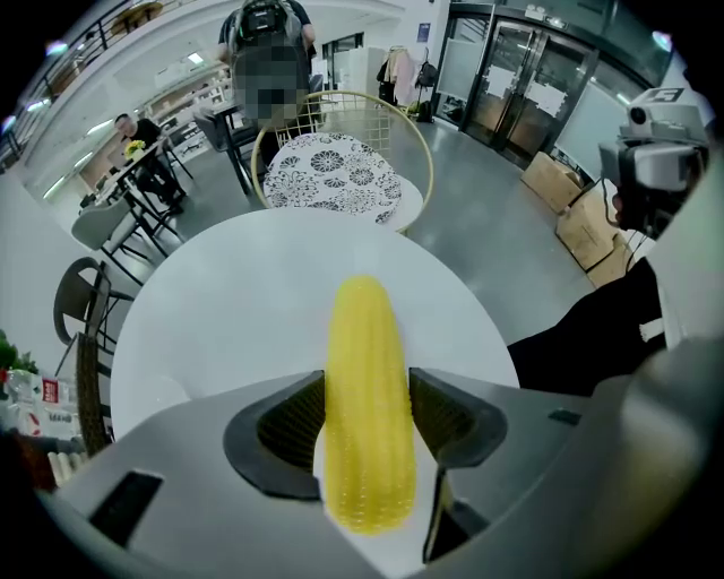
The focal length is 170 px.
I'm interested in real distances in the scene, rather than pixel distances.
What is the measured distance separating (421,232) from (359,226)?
3.843ft

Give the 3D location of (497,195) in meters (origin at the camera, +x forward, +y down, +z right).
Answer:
(1.545, -1.082, 1.545)

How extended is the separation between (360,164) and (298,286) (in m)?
0.551

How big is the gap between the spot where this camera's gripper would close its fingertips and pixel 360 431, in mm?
44

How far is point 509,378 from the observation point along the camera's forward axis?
11.5 centimetres

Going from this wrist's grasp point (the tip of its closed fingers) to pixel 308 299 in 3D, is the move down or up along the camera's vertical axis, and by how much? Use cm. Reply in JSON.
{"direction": "up", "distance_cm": 4.3}

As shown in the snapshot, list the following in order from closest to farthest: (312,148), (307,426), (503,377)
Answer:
(307,426) → (503,377) → (312,148)

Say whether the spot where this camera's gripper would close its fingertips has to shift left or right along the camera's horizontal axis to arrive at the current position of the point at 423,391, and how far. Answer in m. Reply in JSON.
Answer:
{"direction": "right", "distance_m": 0.028}

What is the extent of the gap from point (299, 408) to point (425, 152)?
69.0cm

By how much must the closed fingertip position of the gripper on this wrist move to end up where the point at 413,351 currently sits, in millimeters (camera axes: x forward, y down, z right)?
(20, -2, 32)

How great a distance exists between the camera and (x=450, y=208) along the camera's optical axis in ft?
4.455

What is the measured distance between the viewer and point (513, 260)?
1163 mm

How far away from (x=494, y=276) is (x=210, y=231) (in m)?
1.489

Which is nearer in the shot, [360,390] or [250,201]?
[360,390]

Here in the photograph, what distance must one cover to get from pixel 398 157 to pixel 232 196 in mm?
1877

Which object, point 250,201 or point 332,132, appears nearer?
point 332,132

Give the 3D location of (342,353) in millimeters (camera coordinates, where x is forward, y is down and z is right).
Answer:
(109, 44, -15)

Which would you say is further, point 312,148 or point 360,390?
point 312,148

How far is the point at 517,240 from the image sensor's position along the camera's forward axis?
1.267 m

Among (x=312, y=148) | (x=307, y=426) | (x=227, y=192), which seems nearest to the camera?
(x=307, y=426)

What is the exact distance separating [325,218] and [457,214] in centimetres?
154.1

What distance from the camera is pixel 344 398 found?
0.320ft

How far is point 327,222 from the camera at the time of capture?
190 millimetres

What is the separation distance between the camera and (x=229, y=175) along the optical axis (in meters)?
1.470

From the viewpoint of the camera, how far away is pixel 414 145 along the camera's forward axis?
1936 mm

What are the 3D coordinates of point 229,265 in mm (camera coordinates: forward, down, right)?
(161, -25, -152)

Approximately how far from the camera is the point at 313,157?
1.500 ft
